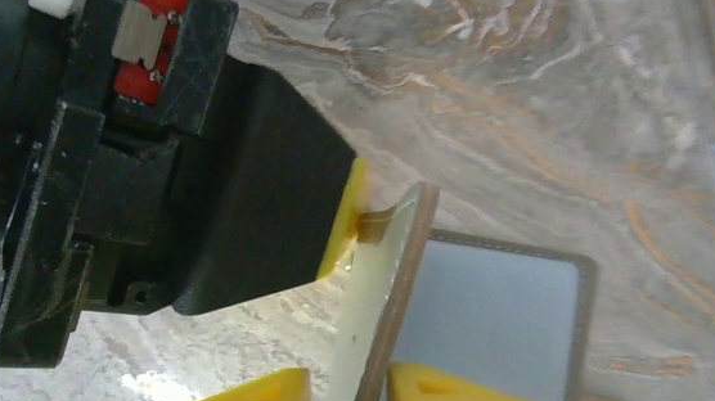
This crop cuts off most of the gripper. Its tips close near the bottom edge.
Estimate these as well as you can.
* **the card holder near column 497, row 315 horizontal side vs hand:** right
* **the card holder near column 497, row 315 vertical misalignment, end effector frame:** down by 1.2 inches
